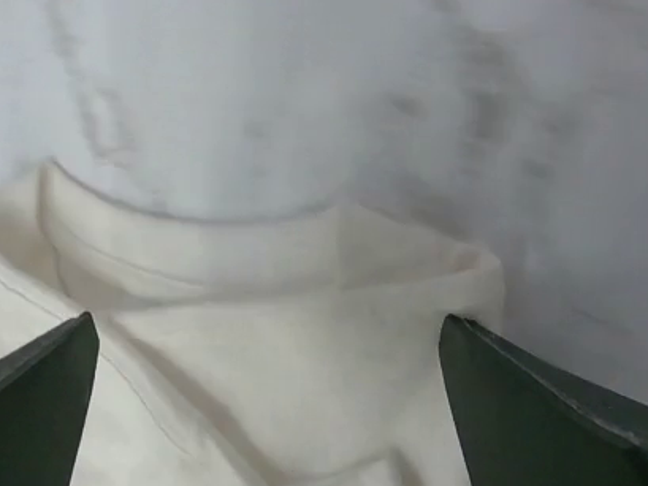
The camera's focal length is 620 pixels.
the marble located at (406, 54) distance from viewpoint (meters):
0.155
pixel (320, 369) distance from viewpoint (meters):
0.179
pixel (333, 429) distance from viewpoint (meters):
0.178
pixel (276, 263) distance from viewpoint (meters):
0.185
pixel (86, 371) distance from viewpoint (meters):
0.138
